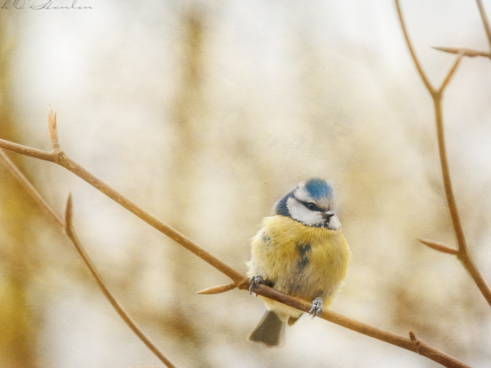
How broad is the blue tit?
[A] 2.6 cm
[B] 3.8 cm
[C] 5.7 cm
[C] 5.7 cm
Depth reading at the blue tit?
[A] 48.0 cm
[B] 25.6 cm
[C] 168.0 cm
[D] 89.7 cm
[B] 25.6 cm
